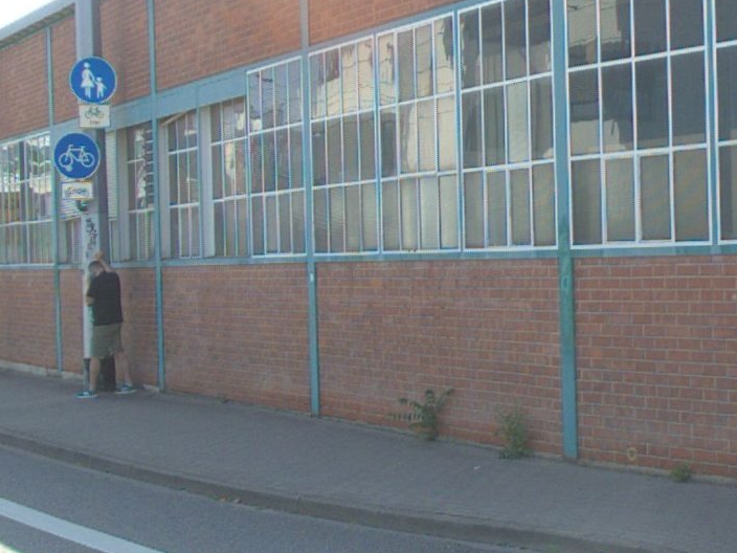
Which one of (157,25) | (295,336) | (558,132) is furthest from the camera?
(157,25)

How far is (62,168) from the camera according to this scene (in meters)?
22.6

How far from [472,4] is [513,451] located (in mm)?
3557

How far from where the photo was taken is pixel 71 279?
25.9 m

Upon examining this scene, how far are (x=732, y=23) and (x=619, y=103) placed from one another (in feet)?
5.53

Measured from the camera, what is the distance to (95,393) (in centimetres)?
2226

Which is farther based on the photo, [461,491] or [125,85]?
[125,85]

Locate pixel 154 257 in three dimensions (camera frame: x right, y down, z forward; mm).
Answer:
(-2735, -242, 22487)

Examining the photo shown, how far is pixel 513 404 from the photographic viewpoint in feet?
45.0

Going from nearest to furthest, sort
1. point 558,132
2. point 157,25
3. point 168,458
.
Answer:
point 558,132 < point 168,458 < point 157,25

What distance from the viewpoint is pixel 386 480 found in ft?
42.2

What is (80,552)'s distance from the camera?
430 inches

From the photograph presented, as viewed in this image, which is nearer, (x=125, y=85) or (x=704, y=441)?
(x=704, y=441)

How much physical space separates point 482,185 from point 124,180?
33.2 ft

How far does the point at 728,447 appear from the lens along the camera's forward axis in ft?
37.4

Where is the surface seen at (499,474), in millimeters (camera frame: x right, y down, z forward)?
(977, 1413, 12632)

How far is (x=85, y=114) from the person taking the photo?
22820 millimetres

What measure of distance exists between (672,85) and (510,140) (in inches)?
60.5

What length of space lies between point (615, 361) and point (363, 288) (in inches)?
173

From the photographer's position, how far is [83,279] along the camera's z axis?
83.4 feet

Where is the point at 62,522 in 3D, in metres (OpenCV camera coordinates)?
(-2.14, 1.66, 12.37)

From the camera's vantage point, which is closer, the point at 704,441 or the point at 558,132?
the point at 704,441

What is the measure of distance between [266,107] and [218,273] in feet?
7.71
